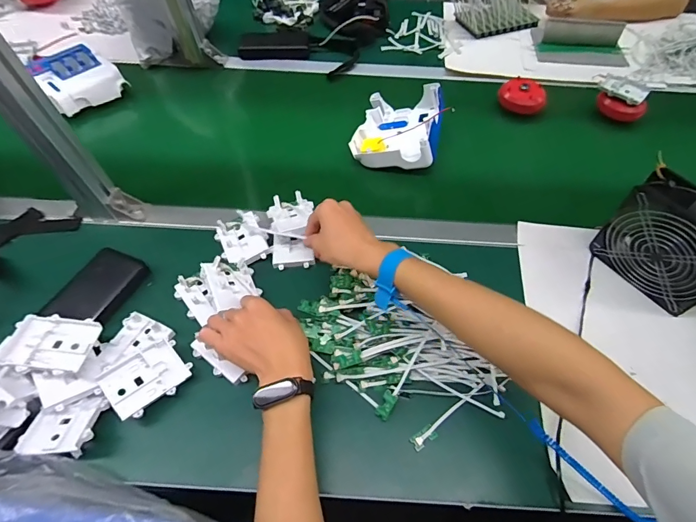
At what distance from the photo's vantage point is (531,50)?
2.951ft

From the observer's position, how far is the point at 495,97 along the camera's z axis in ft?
2.623

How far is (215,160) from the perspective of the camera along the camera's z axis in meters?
1.150

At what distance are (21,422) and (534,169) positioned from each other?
2.884ft

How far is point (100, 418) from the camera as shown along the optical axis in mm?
490

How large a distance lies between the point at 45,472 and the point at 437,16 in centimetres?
112.5

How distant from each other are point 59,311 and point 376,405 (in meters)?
0.398

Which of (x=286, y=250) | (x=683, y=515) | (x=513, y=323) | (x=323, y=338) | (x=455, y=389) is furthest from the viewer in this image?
(x=286, y=250)

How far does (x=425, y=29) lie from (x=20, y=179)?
1.111 metres

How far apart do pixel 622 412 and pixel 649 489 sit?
5.4cm

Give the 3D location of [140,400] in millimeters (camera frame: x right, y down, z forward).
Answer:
(-233, 160, 488)

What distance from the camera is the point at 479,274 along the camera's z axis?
57.4cm

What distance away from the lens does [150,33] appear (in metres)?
0.873

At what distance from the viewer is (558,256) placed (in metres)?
0.572

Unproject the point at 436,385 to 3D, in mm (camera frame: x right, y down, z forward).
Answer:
(110, 152, 482)

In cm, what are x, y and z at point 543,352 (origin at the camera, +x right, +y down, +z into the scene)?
(17.2, 8.1, 33.9)

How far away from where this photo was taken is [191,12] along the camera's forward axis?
2.708 feet

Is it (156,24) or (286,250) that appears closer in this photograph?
(286,250)

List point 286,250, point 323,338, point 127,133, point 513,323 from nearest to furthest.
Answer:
point 513,323, point 323,338, point 286,250, point 127,133

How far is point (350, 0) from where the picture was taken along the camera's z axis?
0.967 metres

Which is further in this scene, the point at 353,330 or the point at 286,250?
the point at 286,250

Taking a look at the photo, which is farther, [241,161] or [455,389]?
[241,161]

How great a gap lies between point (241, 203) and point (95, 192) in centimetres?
62.9
